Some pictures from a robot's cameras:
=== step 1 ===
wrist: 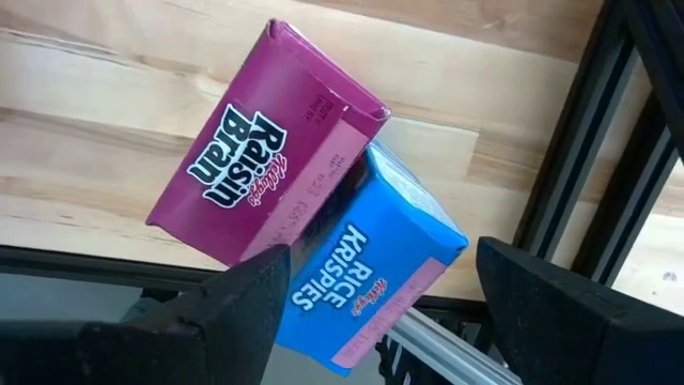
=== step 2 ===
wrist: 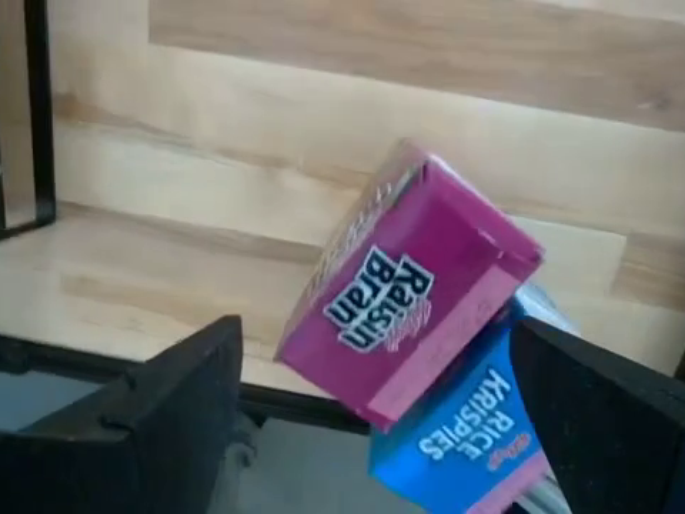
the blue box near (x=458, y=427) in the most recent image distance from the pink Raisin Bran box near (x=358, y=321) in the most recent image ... 4.3 centimetres
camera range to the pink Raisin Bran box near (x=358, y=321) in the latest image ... 13.1 centimetres
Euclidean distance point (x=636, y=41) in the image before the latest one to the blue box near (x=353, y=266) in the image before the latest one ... 19.9 centimetres
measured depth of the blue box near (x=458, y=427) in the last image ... 13.5 centimetres
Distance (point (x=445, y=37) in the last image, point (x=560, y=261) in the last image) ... 12.9 centimetres
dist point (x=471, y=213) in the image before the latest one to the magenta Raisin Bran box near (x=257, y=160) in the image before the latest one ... 19.1 centimetres
